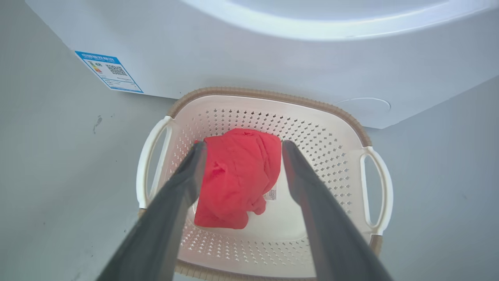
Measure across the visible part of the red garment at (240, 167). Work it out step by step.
Physical size ≈ 17.6 cm
Edge pixels: (233, 229), (245, 129)
Apparent size = √((245 - 233)² + (229 - 129)²) = 101 px
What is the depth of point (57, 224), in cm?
32.4
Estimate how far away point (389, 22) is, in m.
0.199
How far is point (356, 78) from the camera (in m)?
0.273
